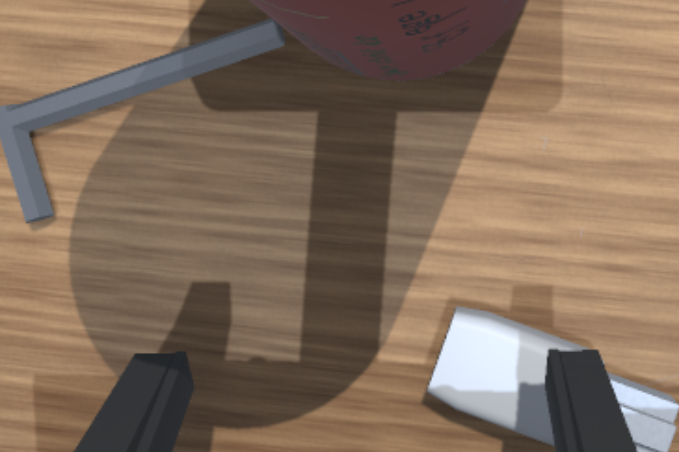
> Test item: indicate whether the plug at (512, 382) is located left or right of the gripper.
[a] right
[b] left
[a] right
> how much do we translate the arm in the plane normal to the approach direction to target the hex key at (112, 92)
[a] right by 5.1 cm, then up by 2.3 cm
[b] right by 5.1 cm, then down by 2.3 cm
[c] left by 5.1 cm, then down by 2.3 cm
[d] left by 5.1 cm, then up by 2.3 cm
[d] left by 5.1 cm, then up by 2.3 cm
> I need to point straight at the spot at pixel (642, 66). How much left/right, how much up/down?
[a] right by 5.0 cm, then up by 2.8 cm
[b] right by 5.0 cm, then down by 2.8 cm
[c] left by 5.0 cm, then down by 2.8 cm
[d] left by 5.0 cm, then up by 2.8 cm
[a] right by 5.0 cm, then up by 2.8 cm
> Per the end effector's camera, does it need to go up or down to point at the plug at (512, 382)?
[a] down
[b] up
[a] down
> How far away is the spot at pixel (162, 345) from the hand's fingertips?
[a] 5.6 cm
[b] 1.3 cm
[c] 2.7 cm
[d] 0.6 cm
[a] 5.6 cm
